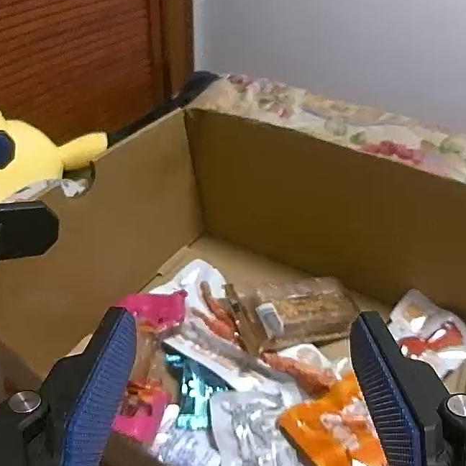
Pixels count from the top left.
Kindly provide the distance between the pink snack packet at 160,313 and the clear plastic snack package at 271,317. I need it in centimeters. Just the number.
7.9

